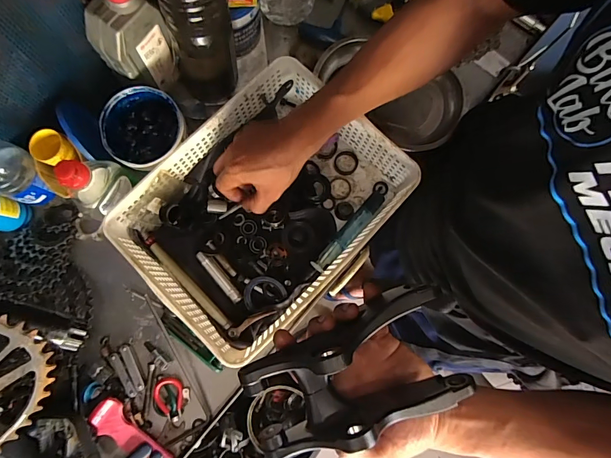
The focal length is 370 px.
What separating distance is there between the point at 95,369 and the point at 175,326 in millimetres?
114

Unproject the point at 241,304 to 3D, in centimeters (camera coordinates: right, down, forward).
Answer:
(-8.6, 10.1, 48.3)

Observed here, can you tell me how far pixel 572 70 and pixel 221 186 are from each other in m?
0.35

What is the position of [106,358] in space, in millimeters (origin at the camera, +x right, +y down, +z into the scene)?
(-265, 172, 471)

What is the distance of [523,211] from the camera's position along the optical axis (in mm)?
281

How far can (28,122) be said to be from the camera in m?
0.44

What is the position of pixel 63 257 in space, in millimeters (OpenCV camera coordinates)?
(-335, 40, 483)

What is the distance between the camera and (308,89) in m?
0.50

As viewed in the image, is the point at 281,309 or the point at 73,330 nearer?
the point at 73,330

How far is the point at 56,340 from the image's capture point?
29.3cm

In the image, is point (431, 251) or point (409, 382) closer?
point (409, 382)

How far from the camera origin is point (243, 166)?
16.49 inches

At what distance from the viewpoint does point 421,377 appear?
13.64 inches

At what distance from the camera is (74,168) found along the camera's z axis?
37.1 centimetres

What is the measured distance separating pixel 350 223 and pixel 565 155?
0.936 feet

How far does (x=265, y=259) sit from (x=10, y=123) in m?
0.35

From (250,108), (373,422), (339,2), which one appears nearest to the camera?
(373,422)

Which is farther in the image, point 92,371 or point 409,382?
point 92,371

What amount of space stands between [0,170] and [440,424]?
1.731ft

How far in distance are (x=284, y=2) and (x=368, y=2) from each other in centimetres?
13.5

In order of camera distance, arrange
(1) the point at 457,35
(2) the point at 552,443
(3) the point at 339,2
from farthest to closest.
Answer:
1. (3) the point at 339,2
2. (1) the point at 457,35
3. (2) the point at 552,443

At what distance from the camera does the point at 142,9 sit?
39.8 centimetres

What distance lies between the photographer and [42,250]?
0.47 m
